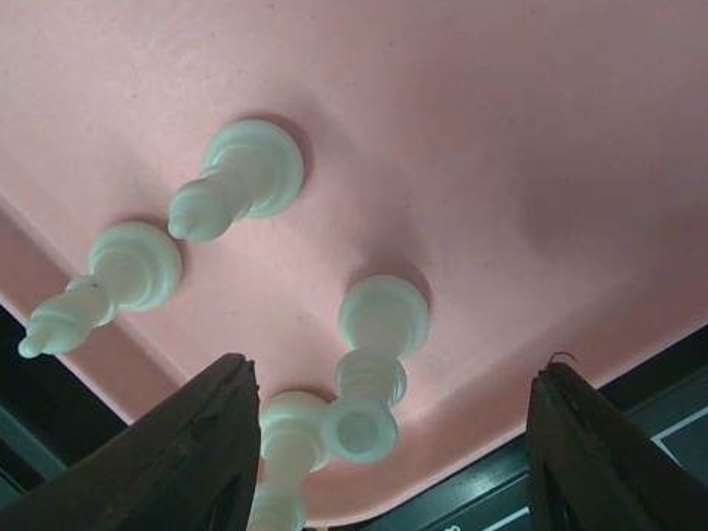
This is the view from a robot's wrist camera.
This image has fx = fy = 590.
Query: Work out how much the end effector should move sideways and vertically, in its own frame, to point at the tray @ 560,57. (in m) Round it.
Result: right 0.03 meters; up 0.05 meters
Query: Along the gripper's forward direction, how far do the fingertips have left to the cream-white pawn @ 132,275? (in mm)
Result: approx. 26 millimeters
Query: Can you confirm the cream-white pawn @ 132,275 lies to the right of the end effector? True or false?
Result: false
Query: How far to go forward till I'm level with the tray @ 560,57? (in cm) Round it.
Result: approx. 4 centimeters
